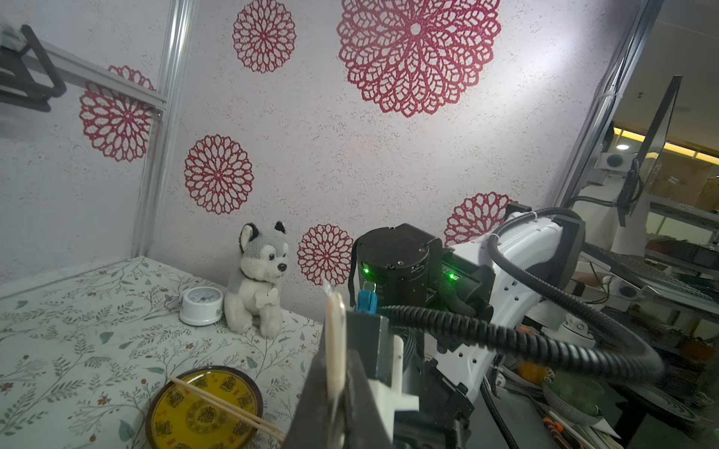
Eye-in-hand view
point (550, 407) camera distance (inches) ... 24.4
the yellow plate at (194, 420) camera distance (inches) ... 13.3
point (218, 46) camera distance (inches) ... 26.1
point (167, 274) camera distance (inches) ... 24.6
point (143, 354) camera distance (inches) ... 16.1
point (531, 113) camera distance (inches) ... 23.4
